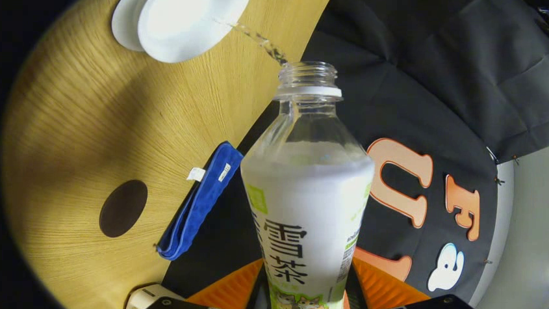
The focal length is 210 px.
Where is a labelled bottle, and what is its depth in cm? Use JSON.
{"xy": [307, 163], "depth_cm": 6.9}
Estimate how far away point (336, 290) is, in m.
0.099
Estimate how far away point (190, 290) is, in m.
0.377
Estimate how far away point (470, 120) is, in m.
0.689
